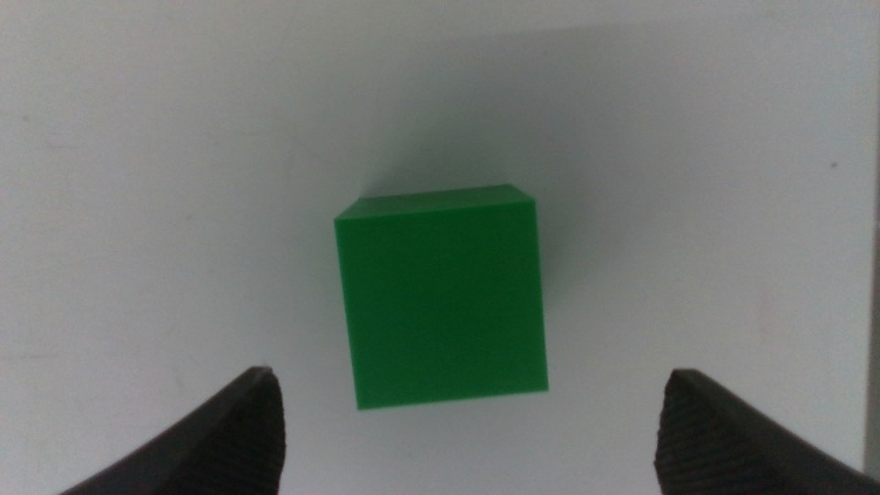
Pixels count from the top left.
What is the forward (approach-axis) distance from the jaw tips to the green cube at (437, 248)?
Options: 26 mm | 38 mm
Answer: 38 mm
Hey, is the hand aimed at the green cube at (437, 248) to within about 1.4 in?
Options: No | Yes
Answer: Yes
